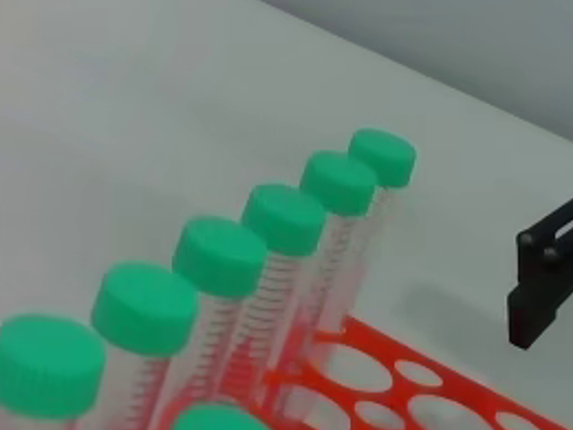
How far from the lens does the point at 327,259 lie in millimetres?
371

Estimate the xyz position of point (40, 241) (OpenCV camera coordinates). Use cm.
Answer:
(-9.4, 1.0, 52.4)

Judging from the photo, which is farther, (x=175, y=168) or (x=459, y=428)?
(x=175, y=168)

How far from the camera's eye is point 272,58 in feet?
2.71

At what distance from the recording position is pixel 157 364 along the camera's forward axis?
0.28 m

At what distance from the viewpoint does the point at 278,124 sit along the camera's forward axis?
0.73 m

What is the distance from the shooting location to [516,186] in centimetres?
76.7

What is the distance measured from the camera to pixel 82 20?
76.9 centimetres

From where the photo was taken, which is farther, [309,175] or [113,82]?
[113,82]

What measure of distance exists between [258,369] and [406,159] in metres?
0.09

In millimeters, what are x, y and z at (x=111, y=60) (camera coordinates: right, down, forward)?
(-92, -82, 729)

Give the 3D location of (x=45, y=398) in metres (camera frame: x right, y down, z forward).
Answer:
(-0.043, 0.033, 0.245)

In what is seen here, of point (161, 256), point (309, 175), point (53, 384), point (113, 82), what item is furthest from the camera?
point (113, 82)

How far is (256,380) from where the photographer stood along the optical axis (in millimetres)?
353

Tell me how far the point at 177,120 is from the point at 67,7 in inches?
5.48

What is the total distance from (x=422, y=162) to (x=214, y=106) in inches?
4.73

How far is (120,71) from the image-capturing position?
71.9cm

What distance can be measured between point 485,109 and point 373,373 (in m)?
0.46

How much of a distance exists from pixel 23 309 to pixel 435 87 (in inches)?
18.67

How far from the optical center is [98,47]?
29.14 inches

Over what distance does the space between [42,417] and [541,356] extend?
1.208 ft

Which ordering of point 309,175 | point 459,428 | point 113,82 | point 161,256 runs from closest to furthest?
1. point 309,175
2. point 459,428
3. point 161,256
4. point 113,82
